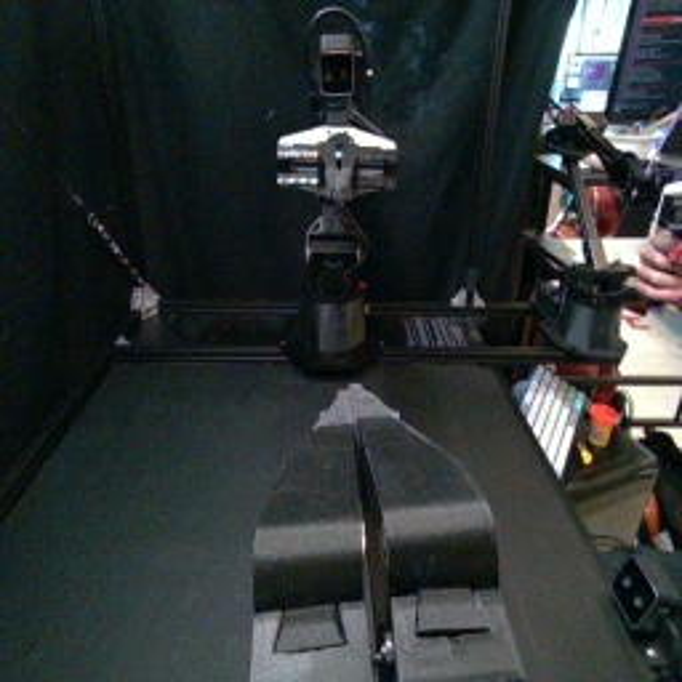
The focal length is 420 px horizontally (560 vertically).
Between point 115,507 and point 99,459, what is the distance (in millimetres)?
95

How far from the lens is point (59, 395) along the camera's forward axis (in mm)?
717

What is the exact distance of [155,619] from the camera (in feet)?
1.442

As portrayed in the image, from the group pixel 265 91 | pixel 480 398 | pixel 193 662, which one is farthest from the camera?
pixel 265 91

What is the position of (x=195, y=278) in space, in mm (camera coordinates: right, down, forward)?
(-365, -128, 1051)

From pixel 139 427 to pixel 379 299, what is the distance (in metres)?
0.632

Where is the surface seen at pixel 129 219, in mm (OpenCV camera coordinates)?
(-475, -212, 931)

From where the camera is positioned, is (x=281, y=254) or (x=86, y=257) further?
(x=281, y=254)

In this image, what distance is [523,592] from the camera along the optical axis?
47.7 centimetres

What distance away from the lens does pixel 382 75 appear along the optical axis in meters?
0.927

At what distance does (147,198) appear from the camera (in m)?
0.964

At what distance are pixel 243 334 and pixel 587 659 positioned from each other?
730 mm

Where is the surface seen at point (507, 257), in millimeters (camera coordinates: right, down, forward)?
(432, -172, 1075)

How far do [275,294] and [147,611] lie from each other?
70.8cm

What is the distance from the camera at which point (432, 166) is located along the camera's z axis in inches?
38.44

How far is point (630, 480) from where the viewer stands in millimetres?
984

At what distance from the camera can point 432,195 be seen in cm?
100.6

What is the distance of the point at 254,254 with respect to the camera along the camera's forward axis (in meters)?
1.041

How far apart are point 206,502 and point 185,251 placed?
0.607 meters

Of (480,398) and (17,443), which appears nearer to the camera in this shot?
(17,443)

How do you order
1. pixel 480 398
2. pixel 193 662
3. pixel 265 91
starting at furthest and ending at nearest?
pixel 265 91 → pixel 480 398 → pixel 193 662

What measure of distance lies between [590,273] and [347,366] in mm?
512

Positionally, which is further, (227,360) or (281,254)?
(281,254)
